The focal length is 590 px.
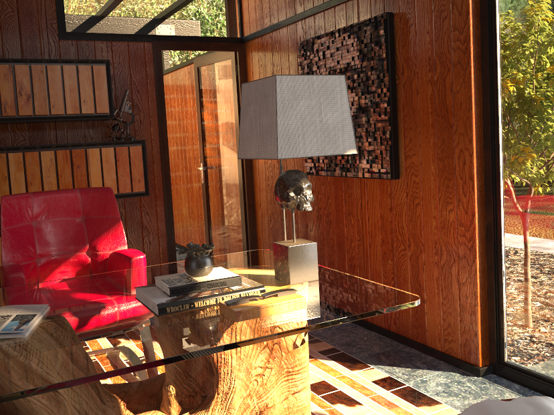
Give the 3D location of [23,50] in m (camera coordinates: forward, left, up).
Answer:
(3.94, 1.69, 1.05)

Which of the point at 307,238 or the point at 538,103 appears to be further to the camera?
the point at 307,238

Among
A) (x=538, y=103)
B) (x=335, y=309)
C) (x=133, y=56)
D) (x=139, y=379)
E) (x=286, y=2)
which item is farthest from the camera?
(x=133, y=56)

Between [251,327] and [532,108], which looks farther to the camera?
[532,108]

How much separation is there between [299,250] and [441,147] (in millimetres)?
1112

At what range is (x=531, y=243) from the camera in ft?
8.40

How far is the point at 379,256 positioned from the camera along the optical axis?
3397mm

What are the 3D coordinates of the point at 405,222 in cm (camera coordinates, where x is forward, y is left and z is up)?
(316, -69, -8)

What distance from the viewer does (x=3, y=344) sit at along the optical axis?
166cm

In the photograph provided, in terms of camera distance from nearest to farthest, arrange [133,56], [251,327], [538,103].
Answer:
[251,327], [538,103], [133,56]

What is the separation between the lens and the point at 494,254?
2.73 m

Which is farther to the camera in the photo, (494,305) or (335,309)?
(494,305)

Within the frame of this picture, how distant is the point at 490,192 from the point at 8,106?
9.32 feet

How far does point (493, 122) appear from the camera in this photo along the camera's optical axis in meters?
2.66

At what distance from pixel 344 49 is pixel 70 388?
2359mm

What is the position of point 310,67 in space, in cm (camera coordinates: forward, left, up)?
(370, -21, 88)

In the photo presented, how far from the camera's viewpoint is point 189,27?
176 inches

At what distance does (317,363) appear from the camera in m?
3.06

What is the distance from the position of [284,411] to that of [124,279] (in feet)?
2.66

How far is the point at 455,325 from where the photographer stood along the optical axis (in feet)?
9.56

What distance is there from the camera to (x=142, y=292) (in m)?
1.99

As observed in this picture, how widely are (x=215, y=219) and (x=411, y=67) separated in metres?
2.69

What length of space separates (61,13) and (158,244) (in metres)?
1.77
